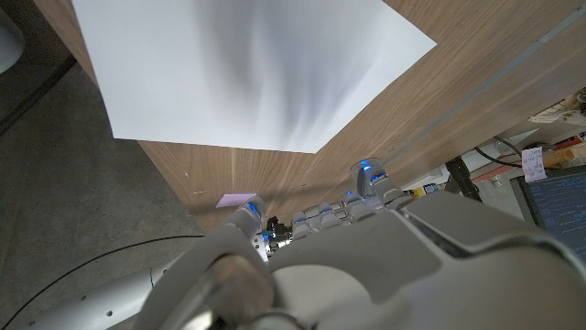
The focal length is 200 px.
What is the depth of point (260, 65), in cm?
18.7
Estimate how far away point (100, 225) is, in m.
0.809
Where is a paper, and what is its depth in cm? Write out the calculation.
Pixel: (241, 73)
Edge pixels: (97, 76), (398, 76)
Apparent size = 398 − 97 = 301 px
Actual size ≈ 29.2 cm
Distance = focal length × actual size / apparent size = 200 × 29.2 / 301 = 19.4 cm
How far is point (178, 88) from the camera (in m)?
0.189
